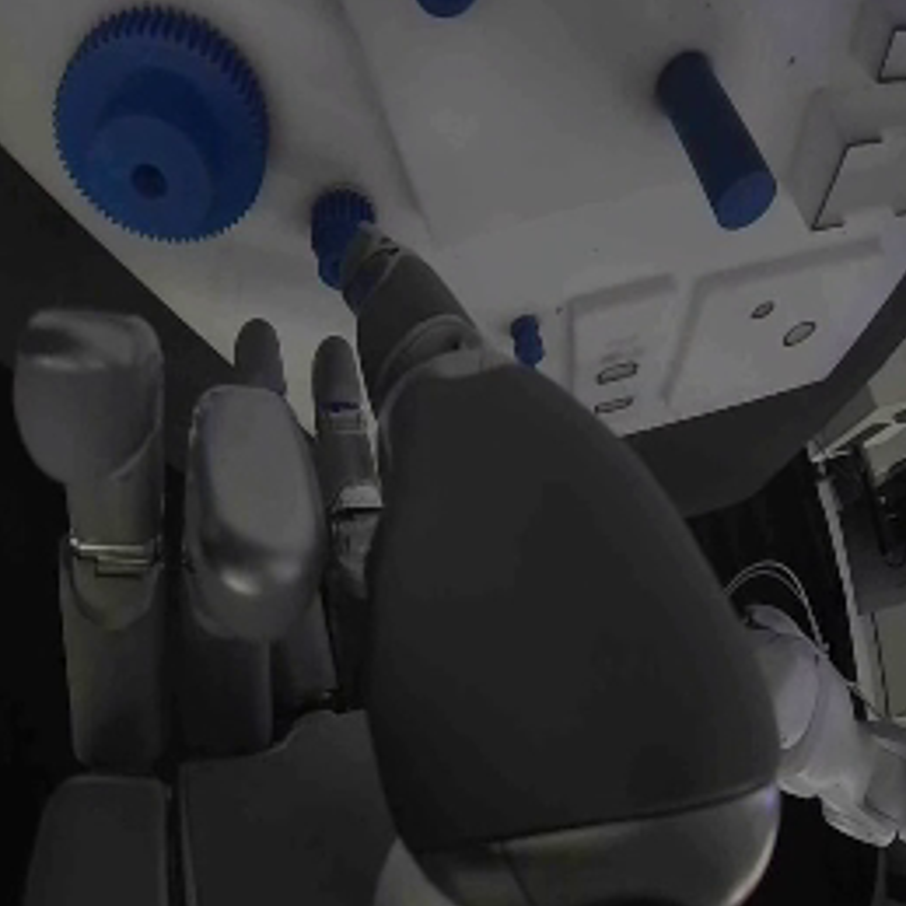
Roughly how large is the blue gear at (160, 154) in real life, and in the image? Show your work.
True size ~ 5.3 cm
Endpoints: (160, 8), (160, 239)
Apparent size = 239 - 8 = 231 px
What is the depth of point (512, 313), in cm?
20.7
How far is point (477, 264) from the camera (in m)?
0.180
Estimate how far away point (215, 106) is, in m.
0.104
